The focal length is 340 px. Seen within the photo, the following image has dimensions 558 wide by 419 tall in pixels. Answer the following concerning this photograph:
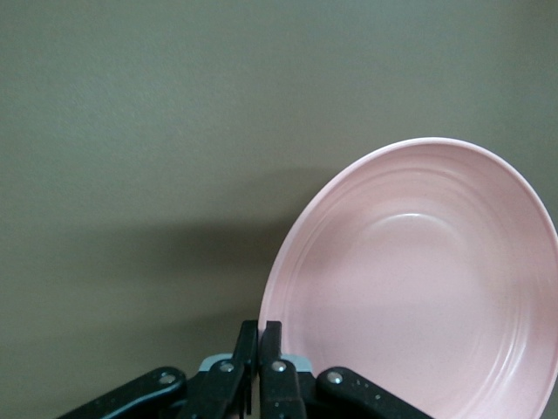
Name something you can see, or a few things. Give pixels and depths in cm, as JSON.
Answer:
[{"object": "pink plate", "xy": [418, 289], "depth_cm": 20.6}]

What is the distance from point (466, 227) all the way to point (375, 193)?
0.070 meters

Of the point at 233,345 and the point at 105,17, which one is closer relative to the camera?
the point at 105,17

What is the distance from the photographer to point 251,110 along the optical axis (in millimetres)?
203

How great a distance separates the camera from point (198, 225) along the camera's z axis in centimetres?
20.2

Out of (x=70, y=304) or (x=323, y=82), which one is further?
(x=323, y=82)

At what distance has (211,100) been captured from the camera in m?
0.196

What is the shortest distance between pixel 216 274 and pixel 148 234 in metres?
0.047

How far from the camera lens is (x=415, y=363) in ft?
0.675

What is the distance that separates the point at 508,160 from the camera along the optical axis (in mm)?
256

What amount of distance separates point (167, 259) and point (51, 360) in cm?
8.5

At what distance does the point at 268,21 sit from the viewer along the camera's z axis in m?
0.200

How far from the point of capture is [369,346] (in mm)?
196

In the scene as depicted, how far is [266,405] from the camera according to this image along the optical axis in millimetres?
90

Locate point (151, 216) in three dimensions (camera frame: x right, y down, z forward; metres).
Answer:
(-0.075, 0.002, 0.195)

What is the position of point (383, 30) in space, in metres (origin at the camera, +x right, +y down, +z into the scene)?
(0.066, -0.119, 0.219)

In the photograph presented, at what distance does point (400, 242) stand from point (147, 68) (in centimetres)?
17.5
